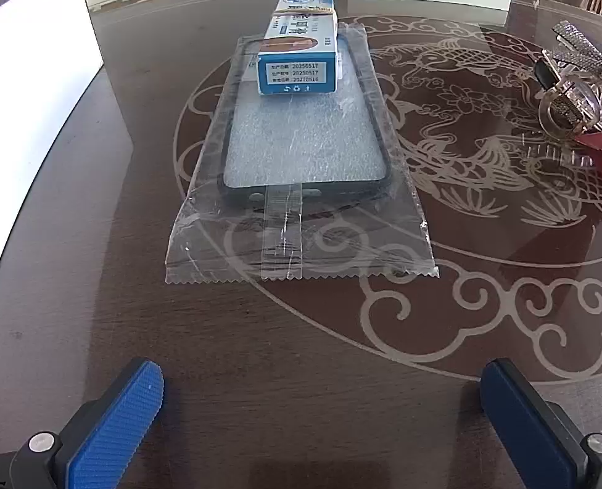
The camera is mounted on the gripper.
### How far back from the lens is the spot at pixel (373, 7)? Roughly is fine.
330mm

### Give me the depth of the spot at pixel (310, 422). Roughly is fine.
108mm

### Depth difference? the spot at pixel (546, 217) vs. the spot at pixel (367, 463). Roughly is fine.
56mm

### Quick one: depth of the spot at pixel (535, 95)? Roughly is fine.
224mm

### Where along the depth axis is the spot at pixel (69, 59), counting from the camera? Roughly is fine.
220mm

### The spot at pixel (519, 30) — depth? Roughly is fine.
316mm

